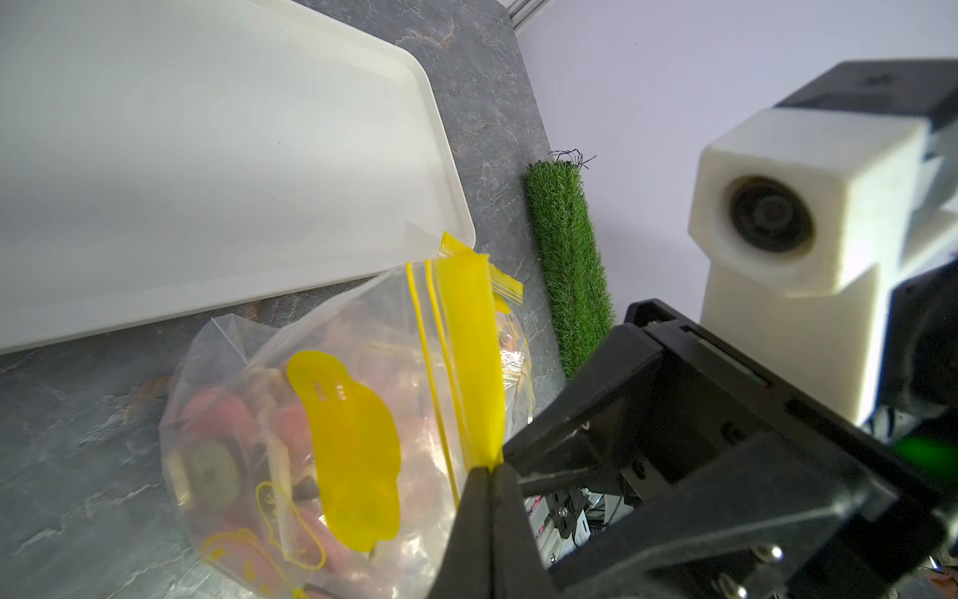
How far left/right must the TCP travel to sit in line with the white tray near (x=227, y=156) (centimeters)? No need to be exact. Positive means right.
-18

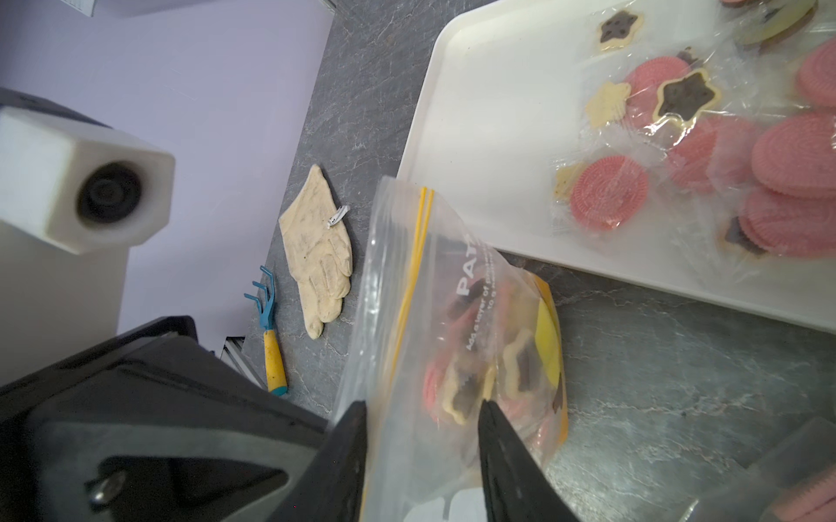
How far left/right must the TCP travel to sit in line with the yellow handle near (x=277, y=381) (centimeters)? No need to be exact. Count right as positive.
-21

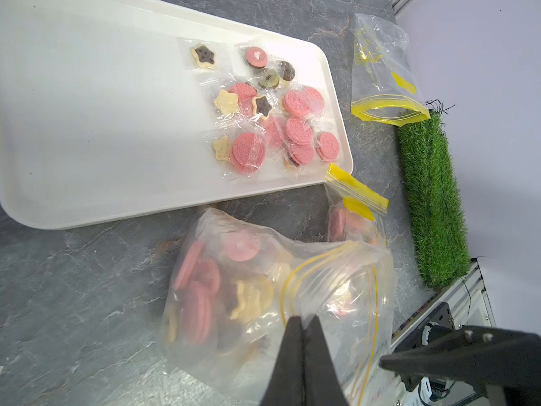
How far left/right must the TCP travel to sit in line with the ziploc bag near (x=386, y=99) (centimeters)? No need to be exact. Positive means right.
17

